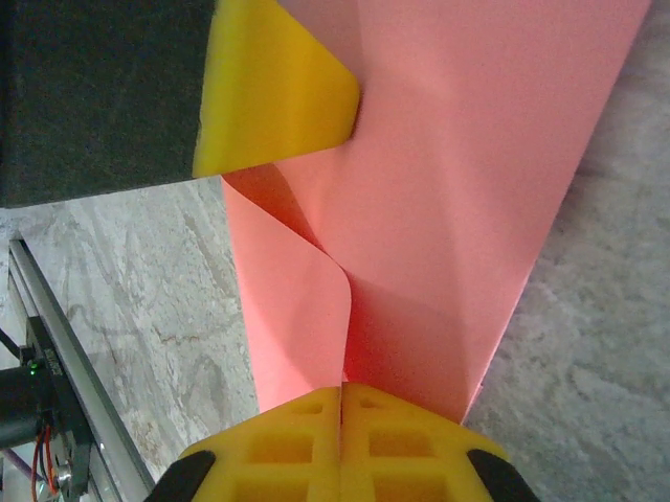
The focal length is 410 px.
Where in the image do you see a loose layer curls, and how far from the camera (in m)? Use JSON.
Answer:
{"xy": [304, 313], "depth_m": 0.110}

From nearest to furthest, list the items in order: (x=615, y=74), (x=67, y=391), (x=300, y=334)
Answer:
(x=615, y=74) → (x=300, y=334) → (x=67, y=391)

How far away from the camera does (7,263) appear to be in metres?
0.562

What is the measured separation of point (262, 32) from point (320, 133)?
24 mm

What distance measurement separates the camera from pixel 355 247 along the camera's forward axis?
3.81 inches

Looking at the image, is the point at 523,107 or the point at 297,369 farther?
the point at 297,369

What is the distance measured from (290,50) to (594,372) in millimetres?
75

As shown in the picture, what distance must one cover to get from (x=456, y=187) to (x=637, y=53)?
3.2 cm

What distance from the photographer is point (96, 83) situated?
0.065m

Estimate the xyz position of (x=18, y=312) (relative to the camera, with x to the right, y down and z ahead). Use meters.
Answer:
(-0.398, 0.076, 0.505)

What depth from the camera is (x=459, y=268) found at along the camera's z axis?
0.078 m

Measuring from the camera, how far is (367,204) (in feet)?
0.308

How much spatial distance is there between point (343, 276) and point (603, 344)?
0.054 meters

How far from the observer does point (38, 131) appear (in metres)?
0.066

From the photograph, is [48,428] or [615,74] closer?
[615,74]

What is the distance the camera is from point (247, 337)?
0.436ft

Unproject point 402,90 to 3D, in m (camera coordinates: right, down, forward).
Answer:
(0.014, -0.034, 0.086)

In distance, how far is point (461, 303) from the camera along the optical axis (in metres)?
0.078
